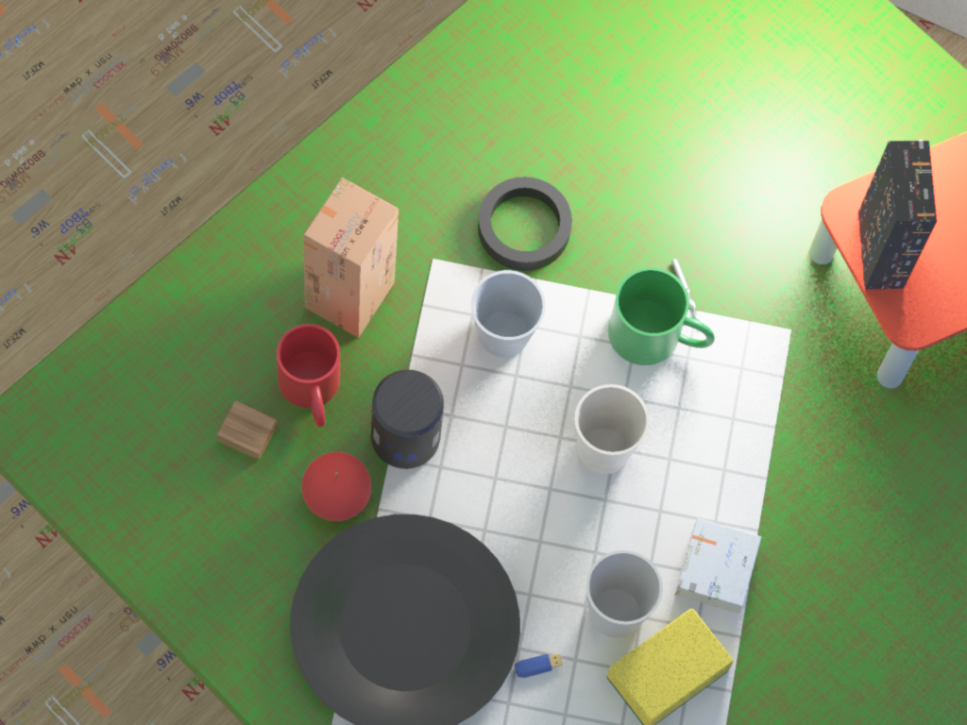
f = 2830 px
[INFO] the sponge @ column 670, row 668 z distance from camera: 2.89 m.
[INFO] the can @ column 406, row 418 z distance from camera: 2.90 m.
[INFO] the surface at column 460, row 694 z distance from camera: 2.90 m.
